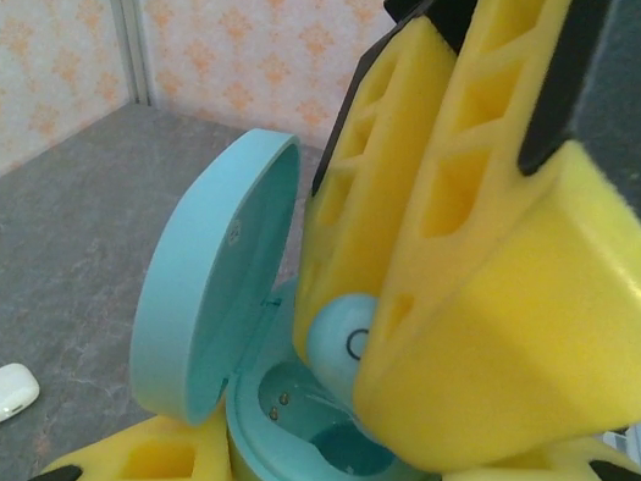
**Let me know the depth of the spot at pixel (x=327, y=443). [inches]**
3.2in

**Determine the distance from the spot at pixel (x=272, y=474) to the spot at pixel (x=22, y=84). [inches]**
31.2in

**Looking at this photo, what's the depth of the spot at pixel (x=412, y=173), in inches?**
3.1in

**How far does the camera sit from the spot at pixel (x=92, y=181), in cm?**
68.1cm

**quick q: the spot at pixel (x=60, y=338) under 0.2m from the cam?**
Nope

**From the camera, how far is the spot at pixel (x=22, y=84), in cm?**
68.7cm

